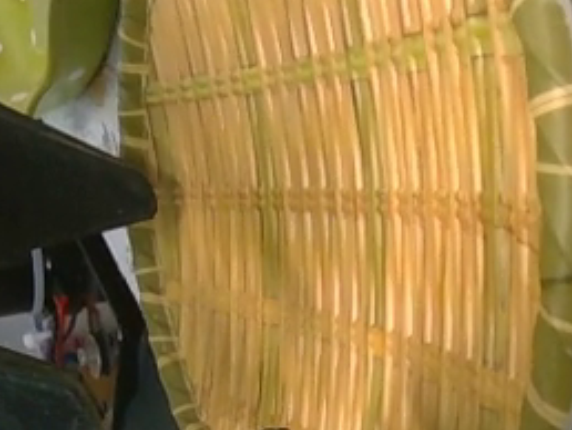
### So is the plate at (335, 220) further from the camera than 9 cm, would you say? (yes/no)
yes

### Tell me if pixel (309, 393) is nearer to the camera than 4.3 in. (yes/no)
no

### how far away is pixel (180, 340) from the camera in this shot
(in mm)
247 mm, roughly.

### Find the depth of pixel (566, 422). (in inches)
The depth is 4.3 in.

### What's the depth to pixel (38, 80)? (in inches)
That's 12.9 in.

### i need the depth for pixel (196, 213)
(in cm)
Close to 23.9 cm.

